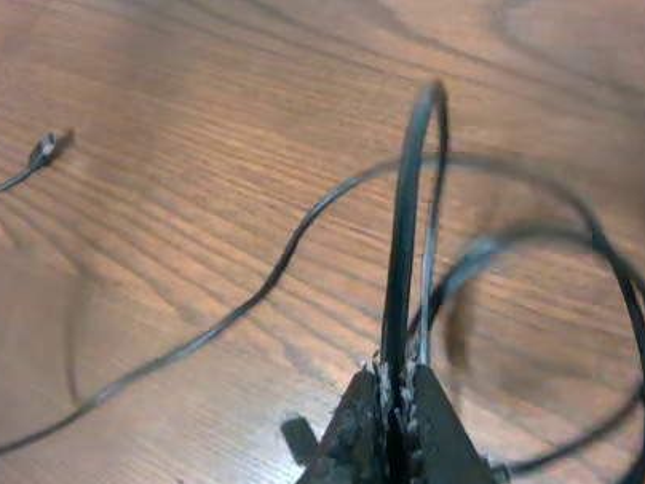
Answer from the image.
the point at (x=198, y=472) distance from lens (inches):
12.6
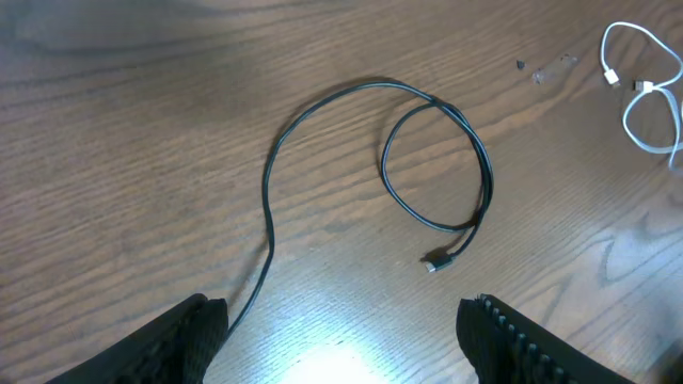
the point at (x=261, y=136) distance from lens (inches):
12.0
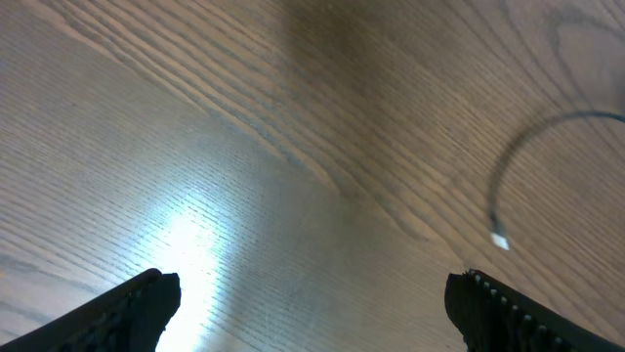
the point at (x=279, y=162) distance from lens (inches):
11.4
